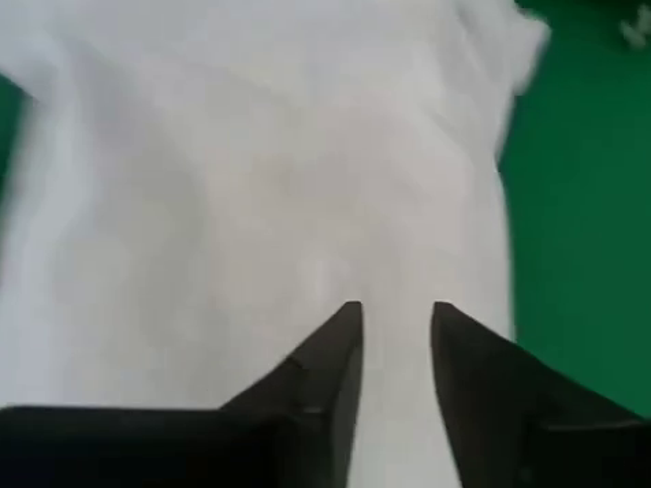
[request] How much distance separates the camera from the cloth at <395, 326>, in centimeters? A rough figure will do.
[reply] 22 cm
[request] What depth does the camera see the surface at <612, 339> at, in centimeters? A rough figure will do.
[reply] 20 cm
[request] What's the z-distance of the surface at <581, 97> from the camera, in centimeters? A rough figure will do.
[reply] 24 cm
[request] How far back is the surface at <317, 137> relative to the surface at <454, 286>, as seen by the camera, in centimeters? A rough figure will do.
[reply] 3 cm
